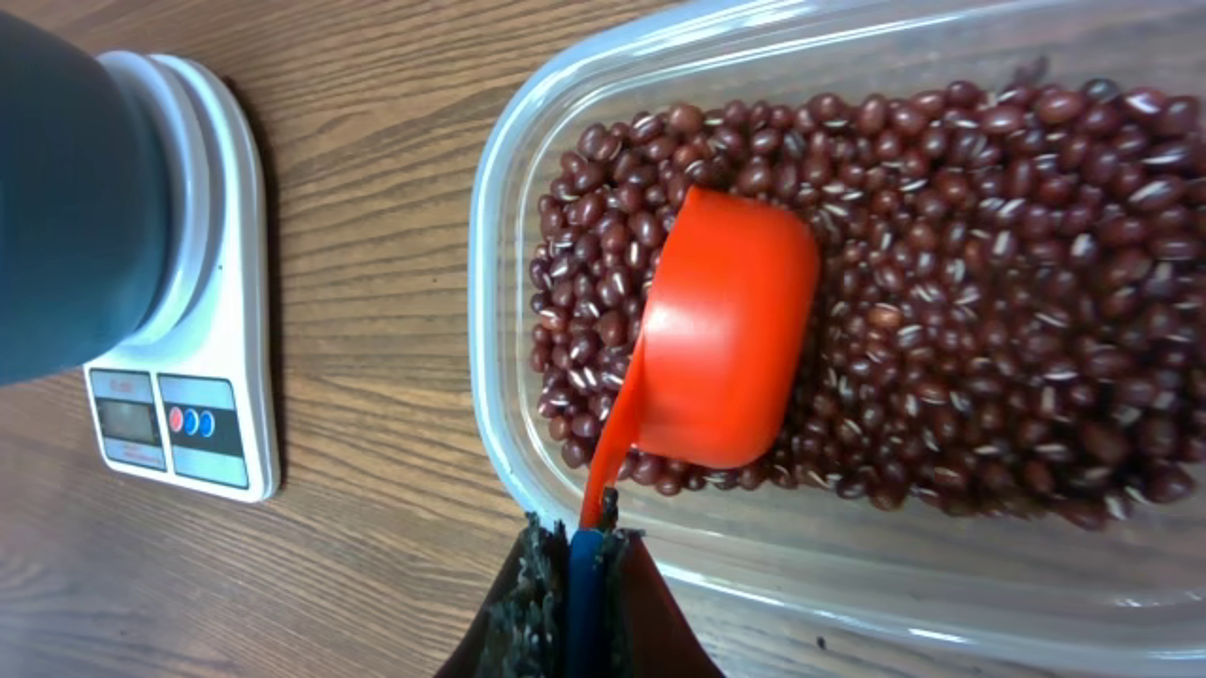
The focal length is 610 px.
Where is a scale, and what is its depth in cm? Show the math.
Location: (181, 383)
Edges: (162, 56), (185, 487)
Size in the image = sqrt((185 - 162)^2 + (487 - 56)^2) = 432 px
Real size ≈ 21.4 cm
Distance from the camera = focal length * real size / size in the image = 610 * 21.4 / 432 = 30.2 cm
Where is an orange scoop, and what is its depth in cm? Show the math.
Location: (701, 403)
Edges: (634, 352), (786, 403)
Size in the image = sqrt((786 - 634)^2 + (403 - 352)^2) = 160 px
Real size ≈ 3.4 cm
Distance from the camera = focal length * real size / size in the image = 610 * 3.4 / 160 = 13.0 cm
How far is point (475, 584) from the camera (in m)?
0.245
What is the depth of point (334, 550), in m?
0.287
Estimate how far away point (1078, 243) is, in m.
0.119
